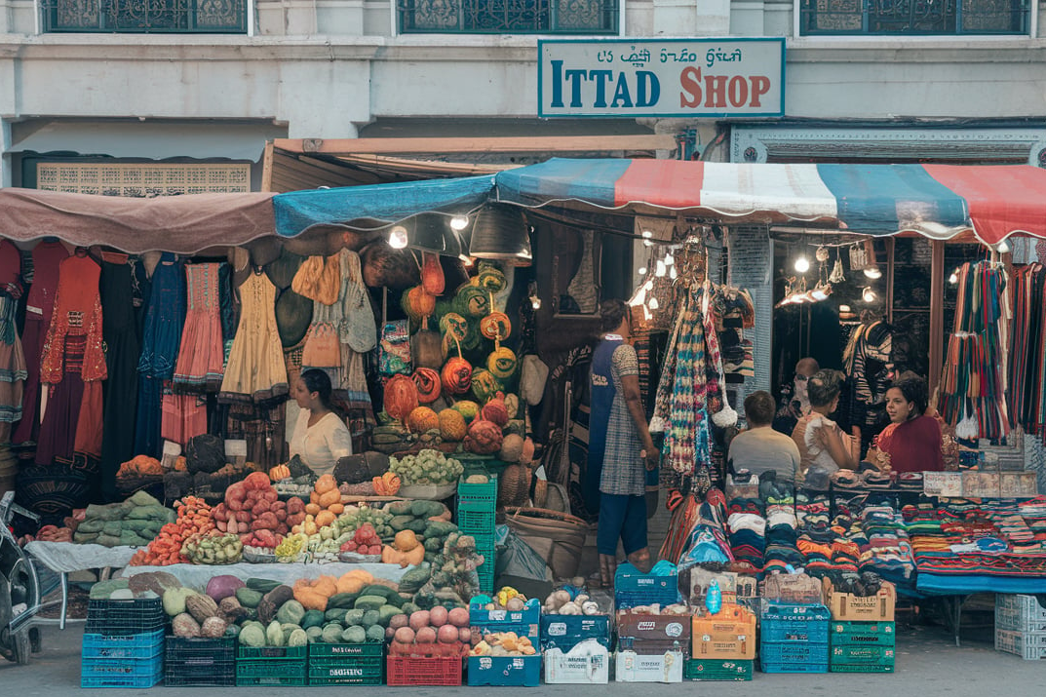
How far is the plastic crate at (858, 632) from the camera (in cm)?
735.2
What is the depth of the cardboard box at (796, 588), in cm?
743.4
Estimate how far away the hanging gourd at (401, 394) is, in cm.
964.1
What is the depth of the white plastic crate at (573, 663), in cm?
709.0
